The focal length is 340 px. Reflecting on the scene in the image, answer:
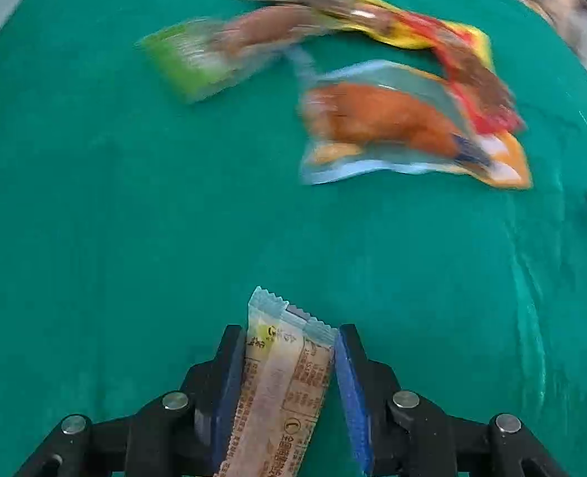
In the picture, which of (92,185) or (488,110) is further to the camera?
(488,110)

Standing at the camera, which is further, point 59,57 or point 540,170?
point 540,170

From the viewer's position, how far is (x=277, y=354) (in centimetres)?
11.0

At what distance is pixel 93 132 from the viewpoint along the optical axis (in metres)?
0.142

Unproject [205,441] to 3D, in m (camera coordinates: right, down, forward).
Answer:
(-0.020, 0.046, 0.066)

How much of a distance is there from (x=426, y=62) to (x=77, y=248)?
0.258 meters

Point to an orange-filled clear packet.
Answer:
[396,125]

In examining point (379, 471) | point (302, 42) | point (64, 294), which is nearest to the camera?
point (379, 471)

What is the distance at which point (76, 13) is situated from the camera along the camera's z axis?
0.563 feet

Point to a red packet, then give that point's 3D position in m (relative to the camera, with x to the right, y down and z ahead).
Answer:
(475, 69), at (0.135, -0.126, 0.207)

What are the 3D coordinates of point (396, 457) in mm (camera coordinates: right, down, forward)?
(23, 47, 61)

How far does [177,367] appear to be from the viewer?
11.6 centimetres

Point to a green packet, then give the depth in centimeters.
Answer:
[195,58], 15.7 centimeters

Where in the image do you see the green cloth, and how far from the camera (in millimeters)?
(89, 227), 126 millimeters

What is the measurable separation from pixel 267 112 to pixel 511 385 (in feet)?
0.637

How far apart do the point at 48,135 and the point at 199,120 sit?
0.081 meters

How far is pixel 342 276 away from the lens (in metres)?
0.144

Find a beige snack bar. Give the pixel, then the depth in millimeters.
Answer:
[273, 421], 100 millimeters

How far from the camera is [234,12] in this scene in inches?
7.74

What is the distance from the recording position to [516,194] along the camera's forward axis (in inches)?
7.64

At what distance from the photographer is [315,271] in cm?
14.2

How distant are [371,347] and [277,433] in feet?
0.182
